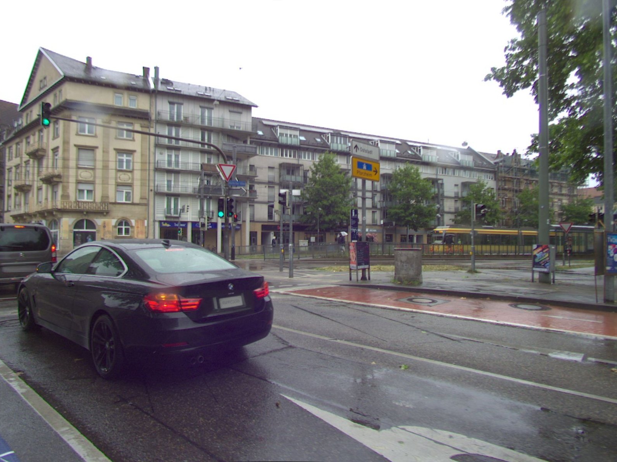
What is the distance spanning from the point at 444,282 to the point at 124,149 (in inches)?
1584

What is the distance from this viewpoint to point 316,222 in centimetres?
5120

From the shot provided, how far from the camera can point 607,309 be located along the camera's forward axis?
8406 mm

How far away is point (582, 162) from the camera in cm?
1995

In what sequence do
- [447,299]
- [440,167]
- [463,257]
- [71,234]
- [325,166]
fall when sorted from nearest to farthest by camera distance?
[447,299], [463,257], [71,234], [325,166], [440,167]

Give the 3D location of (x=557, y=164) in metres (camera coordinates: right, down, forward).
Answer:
(13.97, -3.68, 22.84)

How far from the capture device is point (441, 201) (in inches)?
2803

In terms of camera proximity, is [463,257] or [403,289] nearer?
[403,289]

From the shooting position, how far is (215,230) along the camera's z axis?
47.8 metres

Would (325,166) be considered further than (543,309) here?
Yes

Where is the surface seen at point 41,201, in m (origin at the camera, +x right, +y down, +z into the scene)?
(-31.61, -3.42, 43.22)

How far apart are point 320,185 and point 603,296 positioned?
4173 cm

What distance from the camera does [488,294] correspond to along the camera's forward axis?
9.87 metres

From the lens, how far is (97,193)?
40640mm

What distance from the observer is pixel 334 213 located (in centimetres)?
5034

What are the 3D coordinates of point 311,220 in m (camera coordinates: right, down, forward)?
(0.36, -1.42, 51.44)

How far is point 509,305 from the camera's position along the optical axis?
9.20m

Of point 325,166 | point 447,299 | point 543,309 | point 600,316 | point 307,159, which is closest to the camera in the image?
point 600,316

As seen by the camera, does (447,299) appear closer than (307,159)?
Yes

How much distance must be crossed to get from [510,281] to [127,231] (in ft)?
129

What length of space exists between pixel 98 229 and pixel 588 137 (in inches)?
1660

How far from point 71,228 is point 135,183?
811cm

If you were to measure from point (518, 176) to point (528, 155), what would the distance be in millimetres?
61502
